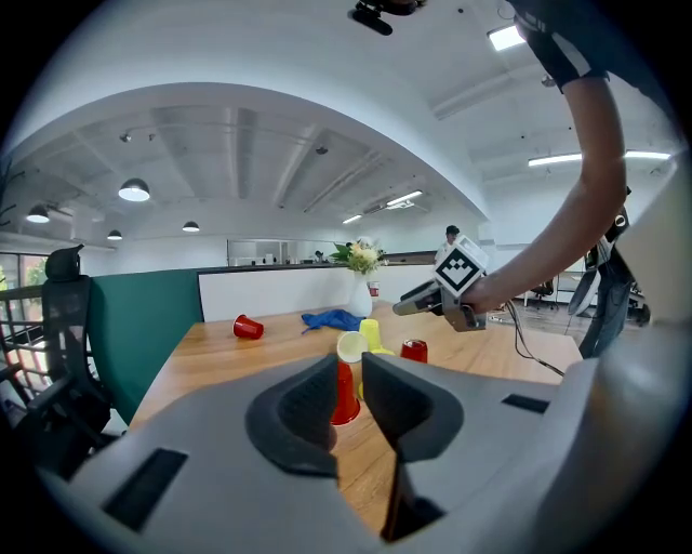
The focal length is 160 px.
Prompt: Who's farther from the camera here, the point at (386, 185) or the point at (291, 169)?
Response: point at (386, 185)

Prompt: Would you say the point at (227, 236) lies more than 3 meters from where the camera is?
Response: yes

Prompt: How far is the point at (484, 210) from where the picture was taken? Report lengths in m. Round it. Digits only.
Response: 3.1

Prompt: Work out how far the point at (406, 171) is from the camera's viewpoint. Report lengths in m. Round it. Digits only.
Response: 3.4

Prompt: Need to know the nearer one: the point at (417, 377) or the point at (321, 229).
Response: point at (417, 377)

